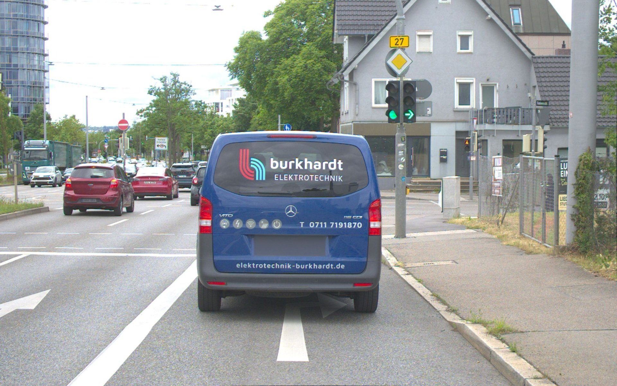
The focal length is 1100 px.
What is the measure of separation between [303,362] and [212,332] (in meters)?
1.68

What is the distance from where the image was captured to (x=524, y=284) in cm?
1374

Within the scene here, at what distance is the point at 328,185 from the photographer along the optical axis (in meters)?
10.3

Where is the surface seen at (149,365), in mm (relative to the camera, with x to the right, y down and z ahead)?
(-1204, 1345, 8442)

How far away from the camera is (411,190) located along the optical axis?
5658cm

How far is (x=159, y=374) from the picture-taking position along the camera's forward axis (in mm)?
8023

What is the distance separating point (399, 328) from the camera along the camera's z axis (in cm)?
1073

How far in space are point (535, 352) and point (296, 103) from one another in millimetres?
66353

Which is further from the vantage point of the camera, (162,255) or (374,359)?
(162,255)

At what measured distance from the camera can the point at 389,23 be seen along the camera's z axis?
60.9 metres

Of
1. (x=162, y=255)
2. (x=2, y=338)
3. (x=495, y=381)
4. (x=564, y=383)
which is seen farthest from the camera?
(x=162, y=255)

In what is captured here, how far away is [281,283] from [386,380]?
241cm

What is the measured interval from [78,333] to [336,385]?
10.9 ft

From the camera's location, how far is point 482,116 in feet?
168

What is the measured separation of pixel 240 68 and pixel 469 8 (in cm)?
2350

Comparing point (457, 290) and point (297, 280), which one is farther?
point (457, 290)

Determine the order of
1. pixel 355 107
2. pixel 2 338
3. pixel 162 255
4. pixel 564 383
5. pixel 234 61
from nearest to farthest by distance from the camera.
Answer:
1. pixel 564 383
2. pixel 2 338
3. pixel 162 255
4. pixel 355 107
5. pixel 234 61

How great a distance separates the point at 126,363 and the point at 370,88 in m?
50.0

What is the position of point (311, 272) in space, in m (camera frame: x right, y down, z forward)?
(0.05, 0.77, 10.25)

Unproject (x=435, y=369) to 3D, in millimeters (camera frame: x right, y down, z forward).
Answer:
(992, 1376, 8461)

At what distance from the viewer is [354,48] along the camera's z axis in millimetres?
64561

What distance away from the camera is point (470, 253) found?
58.9 ft

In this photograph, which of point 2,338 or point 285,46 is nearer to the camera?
point 2,338
